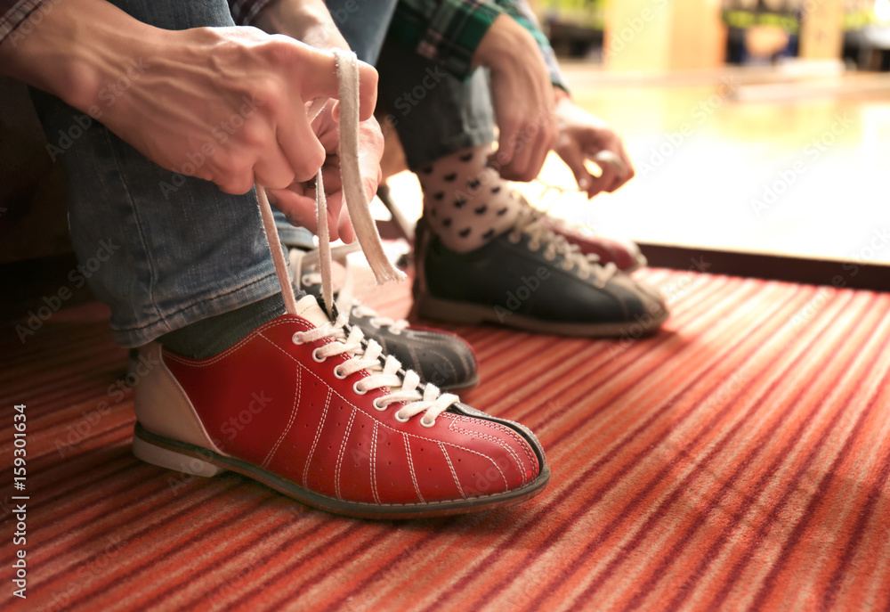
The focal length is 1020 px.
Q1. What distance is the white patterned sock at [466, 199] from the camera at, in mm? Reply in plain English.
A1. The z-distance from the camera to the white patterned sock at [466, 199] is 1015 millimetres.

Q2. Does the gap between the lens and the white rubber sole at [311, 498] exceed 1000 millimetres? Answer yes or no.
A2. No

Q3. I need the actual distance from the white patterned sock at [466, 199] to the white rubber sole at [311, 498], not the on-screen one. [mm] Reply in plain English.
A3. The straight-line distance between the white patterned sock at [466, 199] and the white rubber sole at [311, 498] is 422 millimetres.

